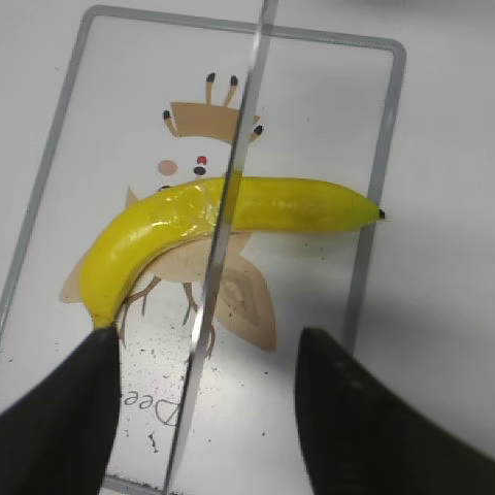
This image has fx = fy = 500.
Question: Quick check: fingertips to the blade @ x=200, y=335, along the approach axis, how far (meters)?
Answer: approx. 0.165 m

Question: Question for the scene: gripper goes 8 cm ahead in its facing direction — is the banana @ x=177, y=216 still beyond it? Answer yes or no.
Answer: yes

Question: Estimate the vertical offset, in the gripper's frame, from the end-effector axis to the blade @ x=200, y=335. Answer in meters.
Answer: down by 0.095 m

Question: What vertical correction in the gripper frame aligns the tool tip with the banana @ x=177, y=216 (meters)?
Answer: down by 0.020 m

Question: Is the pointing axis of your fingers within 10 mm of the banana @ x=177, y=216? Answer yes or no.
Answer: no

